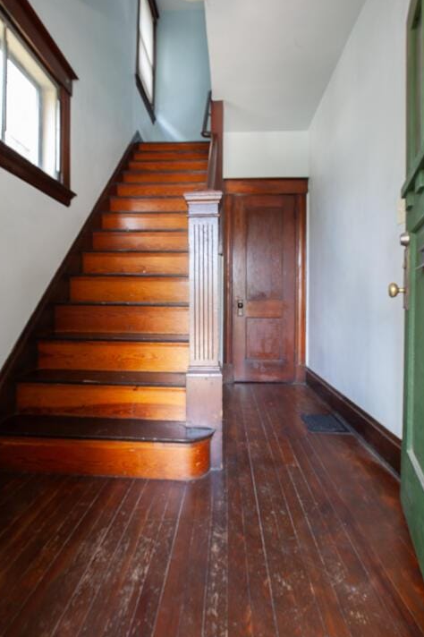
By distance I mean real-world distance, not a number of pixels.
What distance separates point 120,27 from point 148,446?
4.14 meters

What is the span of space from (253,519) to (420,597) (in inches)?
21.7

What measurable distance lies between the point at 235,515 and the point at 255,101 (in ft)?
10.9

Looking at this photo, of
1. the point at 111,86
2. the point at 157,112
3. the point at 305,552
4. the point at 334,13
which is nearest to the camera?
the point at 305,552

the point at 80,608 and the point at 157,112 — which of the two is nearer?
the point at 80,608

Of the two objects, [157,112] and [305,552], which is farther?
[157,112]

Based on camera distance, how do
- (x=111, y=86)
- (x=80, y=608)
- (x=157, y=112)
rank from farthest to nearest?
(x=157, y=112)
(x=111, y=86)
(x=80, y=608)

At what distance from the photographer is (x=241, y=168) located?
12.3ft

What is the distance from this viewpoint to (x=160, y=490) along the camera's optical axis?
1.56 meters

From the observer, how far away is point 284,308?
3.74m

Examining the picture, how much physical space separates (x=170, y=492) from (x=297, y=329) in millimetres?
2517

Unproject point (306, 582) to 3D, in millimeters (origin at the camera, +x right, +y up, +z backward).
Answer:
(279, -784, -1075)

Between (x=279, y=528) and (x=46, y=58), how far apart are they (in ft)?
9.33

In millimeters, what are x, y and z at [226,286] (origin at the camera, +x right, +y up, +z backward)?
(153, 338, -3741)

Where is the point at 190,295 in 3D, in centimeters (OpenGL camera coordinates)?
(-11, 11, -175)

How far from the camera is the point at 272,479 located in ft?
5.48

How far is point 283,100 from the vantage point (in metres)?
3.19

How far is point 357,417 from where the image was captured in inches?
89.3

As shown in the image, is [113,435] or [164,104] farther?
[164,104]

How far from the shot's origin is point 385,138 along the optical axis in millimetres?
1913

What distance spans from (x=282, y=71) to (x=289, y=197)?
1204 millimetres

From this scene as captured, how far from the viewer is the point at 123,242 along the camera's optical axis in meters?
2.89

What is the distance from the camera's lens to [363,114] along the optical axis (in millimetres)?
2205
